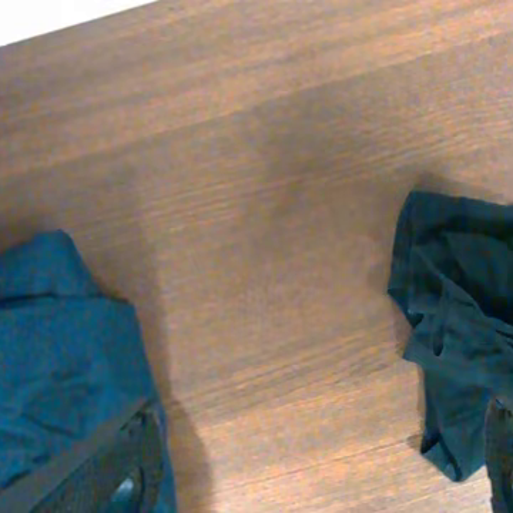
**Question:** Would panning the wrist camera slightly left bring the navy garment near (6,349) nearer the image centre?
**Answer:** Yes.

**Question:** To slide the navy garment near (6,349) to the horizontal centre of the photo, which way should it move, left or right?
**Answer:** Right.

